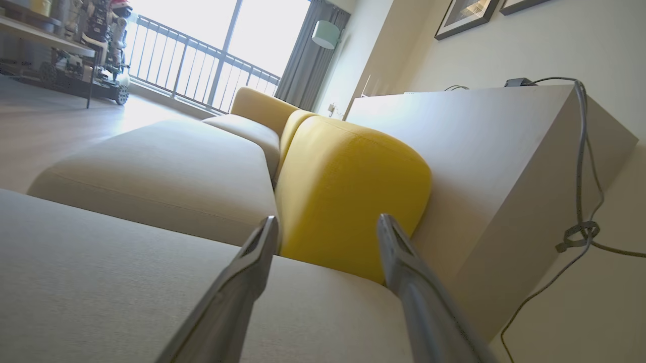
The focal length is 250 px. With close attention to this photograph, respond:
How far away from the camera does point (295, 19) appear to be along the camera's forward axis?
11.298ft

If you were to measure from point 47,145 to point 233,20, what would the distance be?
10.077 feet

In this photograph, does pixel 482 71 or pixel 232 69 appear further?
pixel 232 69

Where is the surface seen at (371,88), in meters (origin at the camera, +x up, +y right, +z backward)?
(0.829, 0.351, -1.808)

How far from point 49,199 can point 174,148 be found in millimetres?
409

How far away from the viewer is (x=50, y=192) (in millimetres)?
498

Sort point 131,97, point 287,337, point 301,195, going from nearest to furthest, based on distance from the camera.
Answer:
1. point 287,337
2. point 301,195
3. point 131,97

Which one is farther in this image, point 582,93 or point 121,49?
point 121,49

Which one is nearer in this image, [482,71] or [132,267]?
[132,267]

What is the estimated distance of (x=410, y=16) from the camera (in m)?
1.71

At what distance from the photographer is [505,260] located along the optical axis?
55.0 centimetres

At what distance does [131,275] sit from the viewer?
0.29 meters

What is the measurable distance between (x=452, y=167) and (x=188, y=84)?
3.99 meters

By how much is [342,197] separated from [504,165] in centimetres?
35.6

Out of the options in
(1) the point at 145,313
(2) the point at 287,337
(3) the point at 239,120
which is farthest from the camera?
(3) the point at 239,120

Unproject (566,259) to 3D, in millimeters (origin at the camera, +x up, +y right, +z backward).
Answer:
(-136, 573, -566)

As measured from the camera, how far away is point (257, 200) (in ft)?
2.48

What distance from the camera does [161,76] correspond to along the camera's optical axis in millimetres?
3427

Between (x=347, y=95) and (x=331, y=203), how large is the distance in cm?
161.8

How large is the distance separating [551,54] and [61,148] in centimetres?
219.5

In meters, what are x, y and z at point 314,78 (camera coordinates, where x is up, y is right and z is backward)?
(1.762, -0.125, -3.530)

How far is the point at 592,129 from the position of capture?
0.47 meters

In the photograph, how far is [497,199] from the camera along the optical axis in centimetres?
50.5
